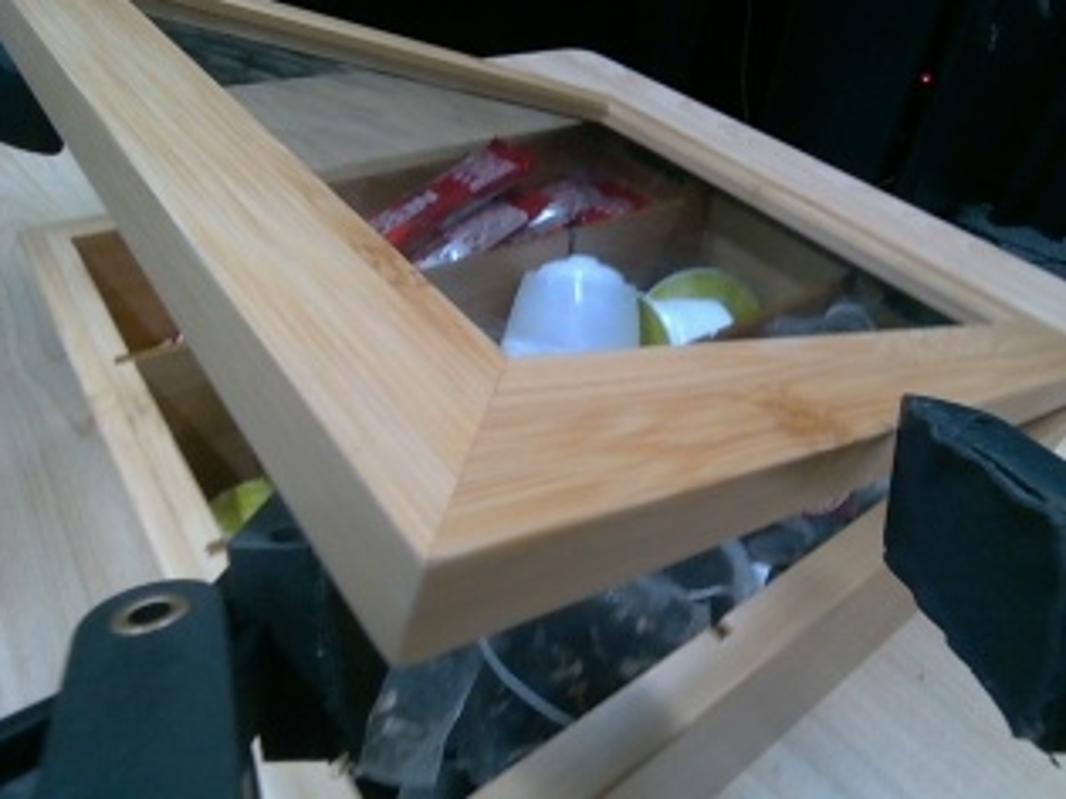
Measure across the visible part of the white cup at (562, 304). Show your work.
Real span ~ 3.9 cm
Edges: (517, 307), (638, 299)
Apparent span = sqrt((638 - 517)**2 + (307 - 299)**2) = 121 px
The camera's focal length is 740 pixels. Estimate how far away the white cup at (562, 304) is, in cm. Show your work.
Depth = focal length * real span / apparent span = 740 * 3.9 / 121 = 23.9 cm
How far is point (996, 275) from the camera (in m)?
0.425
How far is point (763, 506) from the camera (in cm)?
9.2
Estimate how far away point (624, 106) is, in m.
0.337
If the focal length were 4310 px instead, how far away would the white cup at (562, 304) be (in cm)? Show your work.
Depth = focal length * real span / apparent span = 4310 * 3.9 / 121 = 138.9 cm
